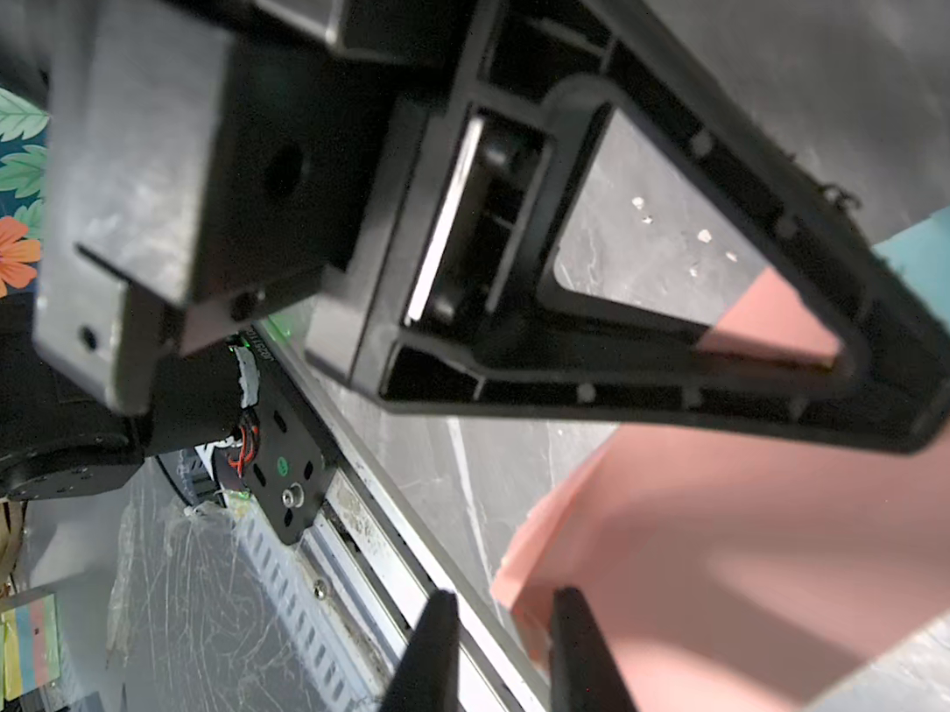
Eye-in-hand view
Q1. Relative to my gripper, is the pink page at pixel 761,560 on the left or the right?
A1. right

